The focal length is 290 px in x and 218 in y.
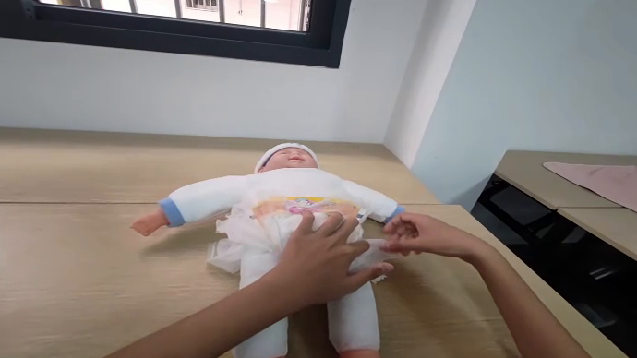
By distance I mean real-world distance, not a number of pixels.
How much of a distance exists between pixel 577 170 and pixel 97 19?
4.889 feet

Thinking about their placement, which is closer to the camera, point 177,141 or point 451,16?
point 451,16

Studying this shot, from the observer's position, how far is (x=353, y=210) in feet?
1.38

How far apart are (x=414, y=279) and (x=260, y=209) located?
0.800ft

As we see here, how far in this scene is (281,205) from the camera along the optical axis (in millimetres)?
384

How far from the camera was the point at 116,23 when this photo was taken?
71.7 centimetres

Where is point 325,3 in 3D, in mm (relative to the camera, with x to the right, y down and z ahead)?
(15, -552, 641)

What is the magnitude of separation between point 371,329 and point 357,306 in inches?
1.09

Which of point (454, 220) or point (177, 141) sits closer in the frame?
point (454, 220)

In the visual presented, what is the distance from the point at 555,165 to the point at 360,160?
667mm

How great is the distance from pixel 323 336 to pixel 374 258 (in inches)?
5.52

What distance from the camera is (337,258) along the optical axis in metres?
0.33

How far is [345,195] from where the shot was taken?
0.45 meters

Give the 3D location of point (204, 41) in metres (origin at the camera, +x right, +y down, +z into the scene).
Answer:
(-0.320, -0.511, 0.783)

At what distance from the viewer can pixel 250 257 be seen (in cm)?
35.0

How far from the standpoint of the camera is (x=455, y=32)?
559mm

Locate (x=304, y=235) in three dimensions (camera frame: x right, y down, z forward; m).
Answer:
(-0.015, 0.083, 0.343)

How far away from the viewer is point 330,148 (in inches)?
35.17

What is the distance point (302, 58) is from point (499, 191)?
915 mm

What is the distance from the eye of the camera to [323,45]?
28.03 inches
